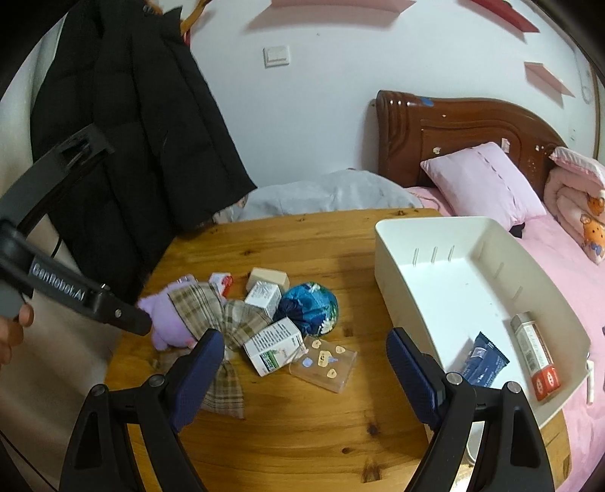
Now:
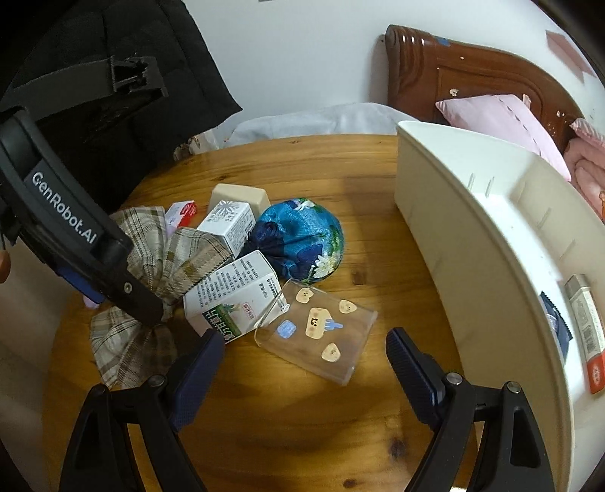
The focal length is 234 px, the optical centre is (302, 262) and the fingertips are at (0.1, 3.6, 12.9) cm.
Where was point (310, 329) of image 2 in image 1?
[320, 362]
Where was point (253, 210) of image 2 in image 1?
[280, 289]
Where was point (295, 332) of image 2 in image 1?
[312, 363]
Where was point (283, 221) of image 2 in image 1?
[301, 298]
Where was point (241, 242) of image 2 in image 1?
[274, 310]
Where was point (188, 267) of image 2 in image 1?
[246, 328]
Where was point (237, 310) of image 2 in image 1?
[278, 353]
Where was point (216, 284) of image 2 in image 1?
[265, 338]
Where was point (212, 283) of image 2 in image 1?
[262, 337]
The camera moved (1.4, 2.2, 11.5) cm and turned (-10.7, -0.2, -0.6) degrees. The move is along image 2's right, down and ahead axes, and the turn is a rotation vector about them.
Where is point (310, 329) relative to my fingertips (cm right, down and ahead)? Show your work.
Same point in image 1: (320, 362)
Lens distortion: too large to triangulate
Depth ≈ 14.1 cm
Right of the camera ≈ 0.5 cm
Down from the camera ≈ 4.2 cm
Offset = (right, down, depth) - fingertips = (0.5, 4.2, 14.1) - (0.1, 3.6, 12.9) = (0.4, 0.6, 1.2) cm
Between the fingers? maybe
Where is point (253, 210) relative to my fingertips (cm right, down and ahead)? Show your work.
Same point in image 1: (280, 289)
Lens distortion: small
Without the rotation = (280, 289) rotated by (10.7, 0.2, 0.6) degrees = (281, 245)
Shift in y = 245 - 210 = 35 px
Pixels from centre = 245 - 262 = -17 px
Depth = (focal length * move down - pixels from centre * move ahead) / shift = (234 * 2.2 - (-17) * 11.5) / 35 = (514.8 - (-195.5)) / 35 = 710.3 / 35 = 20.3 cm
Right of the camera ≈ -4.4 cm
Down from the camera ≈ -4.7 cm
Offset = (right, down, depth) - fingertips = (-4.4, -4.7, 20.3) - (0.1, 3.6, 12.9) = (-4.5, -8.3, 7.4) cm
Between the fingers? no
